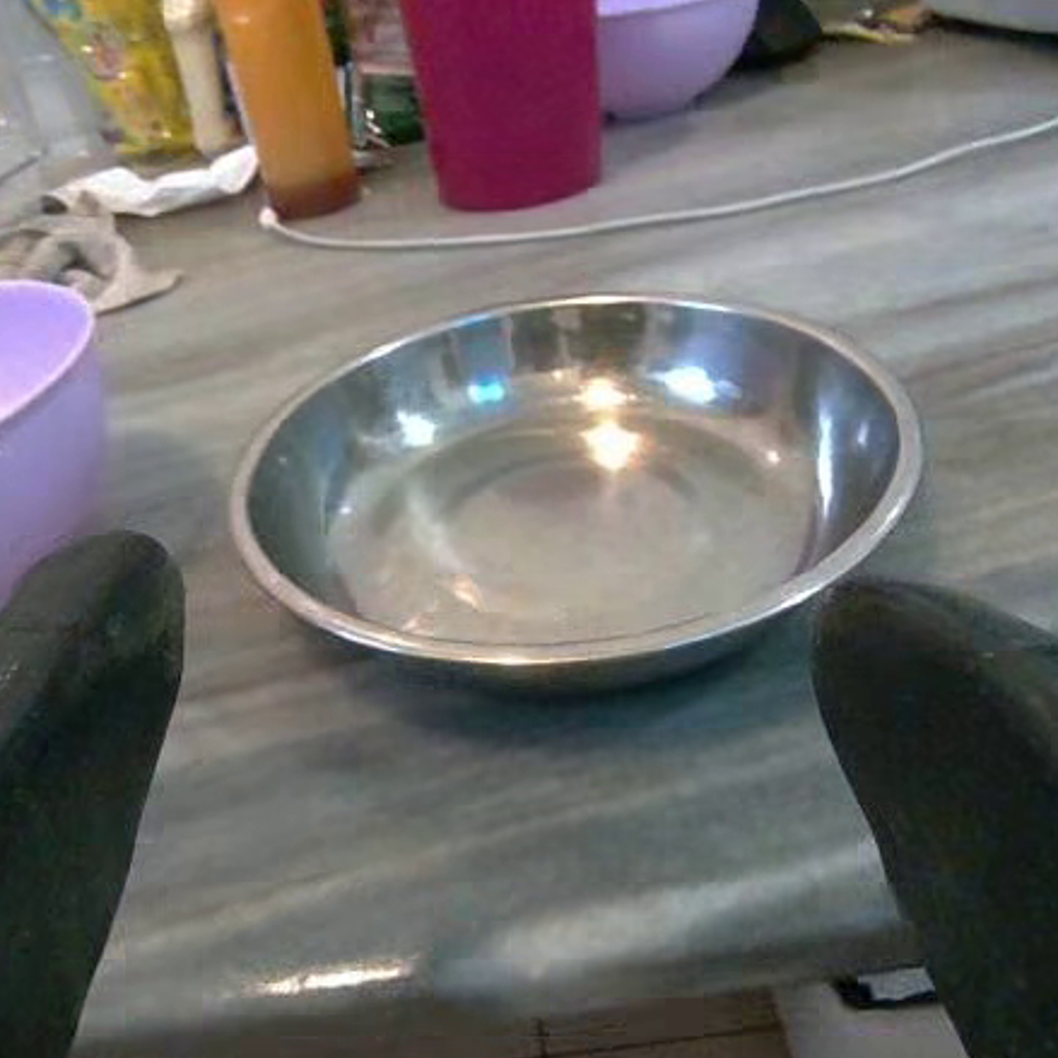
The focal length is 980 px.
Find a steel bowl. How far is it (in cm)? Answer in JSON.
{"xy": [574, 492], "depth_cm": 25.1}
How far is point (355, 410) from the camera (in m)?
0.268
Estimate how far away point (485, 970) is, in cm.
15.6
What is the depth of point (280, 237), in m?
0.488
